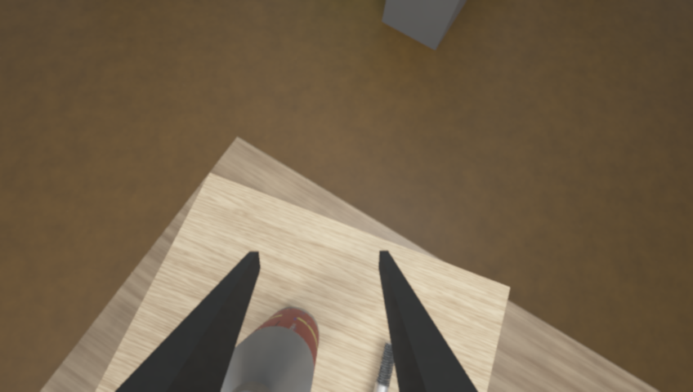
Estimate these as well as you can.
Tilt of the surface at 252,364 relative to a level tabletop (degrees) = 62
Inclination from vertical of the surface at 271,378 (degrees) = 28
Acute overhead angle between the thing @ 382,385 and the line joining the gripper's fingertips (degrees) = 74
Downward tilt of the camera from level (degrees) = 76
